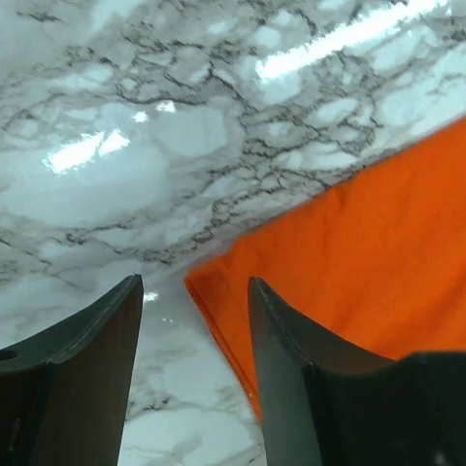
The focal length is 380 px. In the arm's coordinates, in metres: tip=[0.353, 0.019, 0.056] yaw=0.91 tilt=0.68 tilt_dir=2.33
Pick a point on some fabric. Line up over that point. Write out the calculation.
Fabric: at (399, 259)
Where the gripper would land: (188, 259)
Offset right in the picture ~ 0.110 m
Offset up in the picture ~ -0.003 m
Picture right, in the arm's axes = (cos(yaw), sin(yaw)) = (cos(0.91), sin(0.91)) = (0.614, 0.790)
Picture up, in the arm's axes = (-sin(yaw), cos(yaw)) = (-0.790, 0.614)
Move = offset right * picture right + offset up * picture up = 0.110 * (0.614, 0.790) + (-0.003) * (-0.790, 0.614) = (0.070, 0.085) m
Target = tip + move = (0.353, 0.019) + (0.070, 0.085) = (0.423, 0.104) m
Distance to move = sqrt(0.070**2 + 0.085**2) = 0.110 m
Lined up already (within 0.02 m)? 0.110 >= 0.02, so no
